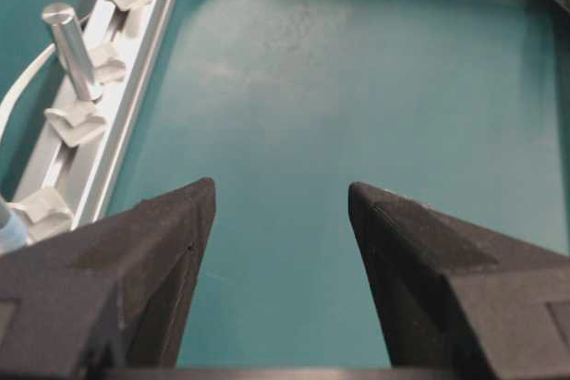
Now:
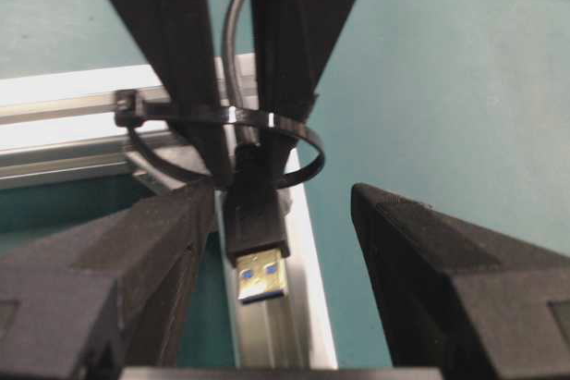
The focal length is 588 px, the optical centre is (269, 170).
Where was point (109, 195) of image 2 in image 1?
out of view
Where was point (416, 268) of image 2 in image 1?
on the gripper
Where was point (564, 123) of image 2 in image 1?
out of view
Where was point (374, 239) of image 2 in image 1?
on the gripper
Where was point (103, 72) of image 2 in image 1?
out of view
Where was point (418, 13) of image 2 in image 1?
out of view
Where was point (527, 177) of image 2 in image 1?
out of view
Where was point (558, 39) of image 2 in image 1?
out of view
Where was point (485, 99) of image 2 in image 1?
out of view
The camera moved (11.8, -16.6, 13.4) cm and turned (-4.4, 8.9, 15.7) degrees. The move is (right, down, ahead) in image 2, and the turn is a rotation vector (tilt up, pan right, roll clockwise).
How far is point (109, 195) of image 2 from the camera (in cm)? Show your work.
Match in image 1: out of view, so can't triangulate
Estimated depth ≈ 22.1 cm
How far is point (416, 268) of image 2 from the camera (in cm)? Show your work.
Match in image 1: it moves with the camera, so can't triangulate
Estimated depth ≈ 10.7 cm
